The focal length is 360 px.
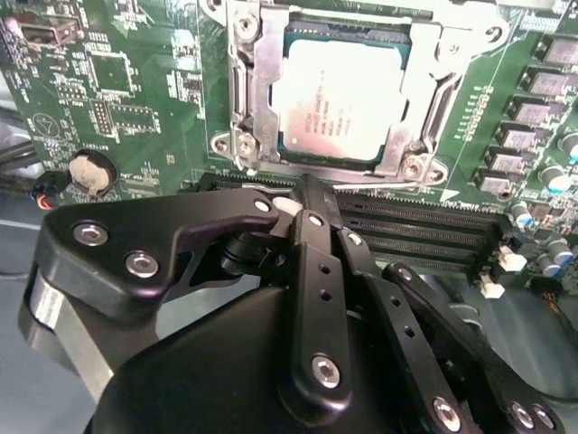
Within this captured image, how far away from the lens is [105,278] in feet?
0.211

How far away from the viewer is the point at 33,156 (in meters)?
0.192

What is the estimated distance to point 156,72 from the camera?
0.471ft

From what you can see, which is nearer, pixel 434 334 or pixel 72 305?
pixel 72 305

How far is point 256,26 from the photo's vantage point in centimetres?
12.2

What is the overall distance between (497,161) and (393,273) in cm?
6.7

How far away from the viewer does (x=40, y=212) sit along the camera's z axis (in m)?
0.212

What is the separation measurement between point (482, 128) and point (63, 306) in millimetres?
149

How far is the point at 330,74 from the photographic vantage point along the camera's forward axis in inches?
5.00

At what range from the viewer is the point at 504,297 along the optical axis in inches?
7.49

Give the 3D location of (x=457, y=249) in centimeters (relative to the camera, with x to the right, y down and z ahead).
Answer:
(8.4, 1.7, 17.7)

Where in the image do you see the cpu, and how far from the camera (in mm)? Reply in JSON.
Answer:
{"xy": [339, 101], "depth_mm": 133}

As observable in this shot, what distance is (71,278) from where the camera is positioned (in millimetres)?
66

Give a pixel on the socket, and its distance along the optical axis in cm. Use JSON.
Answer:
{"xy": [260, 100], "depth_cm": 13.8}

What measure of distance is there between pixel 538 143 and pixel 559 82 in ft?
0.090

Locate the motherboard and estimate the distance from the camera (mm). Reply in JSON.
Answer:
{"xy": [118, 81], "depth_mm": 148}

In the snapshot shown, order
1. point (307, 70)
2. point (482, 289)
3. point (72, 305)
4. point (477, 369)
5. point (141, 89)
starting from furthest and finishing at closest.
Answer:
point (482, 289) → point (141, 89) → point (307, 70) → point (477, 369) → point (72, 305)

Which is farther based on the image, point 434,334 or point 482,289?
point 482,289

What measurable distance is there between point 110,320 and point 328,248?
0.063 meters

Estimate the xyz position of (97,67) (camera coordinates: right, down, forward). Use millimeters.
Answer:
(-78, -61, 146)
